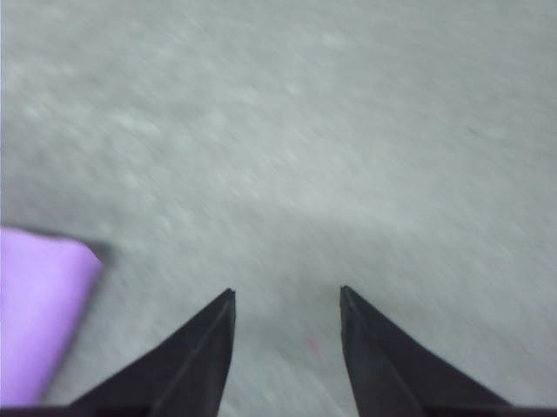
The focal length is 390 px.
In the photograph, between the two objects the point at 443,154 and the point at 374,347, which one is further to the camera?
the point at 443,154

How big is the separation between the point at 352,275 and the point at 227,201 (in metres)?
0.127

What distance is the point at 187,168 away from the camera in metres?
0.372

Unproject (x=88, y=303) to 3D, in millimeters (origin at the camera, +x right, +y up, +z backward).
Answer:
(-154, -75, -308)

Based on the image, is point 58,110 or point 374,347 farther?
point 58,110

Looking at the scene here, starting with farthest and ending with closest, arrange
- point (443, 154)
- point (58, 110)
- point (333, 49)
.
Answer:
1. point (333, 49)
2. point (58, 110)
3. point (443, 154)

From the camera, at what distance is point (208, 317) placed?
0.103 meters

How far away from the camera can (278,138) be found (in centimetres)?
38.8

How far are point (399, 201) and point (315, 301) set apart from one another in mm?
120

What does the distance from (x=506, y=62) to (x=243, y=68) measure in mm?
293

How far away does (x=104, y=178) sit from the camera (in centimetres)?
36.8

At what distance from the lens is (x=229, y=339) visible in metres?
0.113

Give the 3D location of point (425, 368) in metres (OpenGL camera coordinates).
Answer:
(0.027, -0.032, -0.078)

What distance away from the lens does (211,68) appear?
1.442 ft

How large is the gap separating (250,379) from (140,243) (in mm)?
144

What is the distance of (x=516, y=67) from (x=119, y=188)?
434 millimetres

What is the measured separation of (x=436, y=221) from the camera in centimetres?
34.0

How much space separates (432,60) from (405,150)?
0.136 meters

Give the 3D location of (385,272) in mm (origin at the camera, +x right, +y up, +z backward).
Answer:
(81, -53, -318)

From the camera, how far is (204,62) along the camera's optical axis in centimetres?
44.4

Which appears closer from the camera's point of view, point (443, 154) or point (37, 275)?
point (37, 275)

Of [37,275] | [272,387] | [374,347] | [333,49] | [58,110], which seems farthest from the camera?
[333,49]

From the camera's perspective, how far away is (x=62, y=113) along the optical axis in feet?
1.344
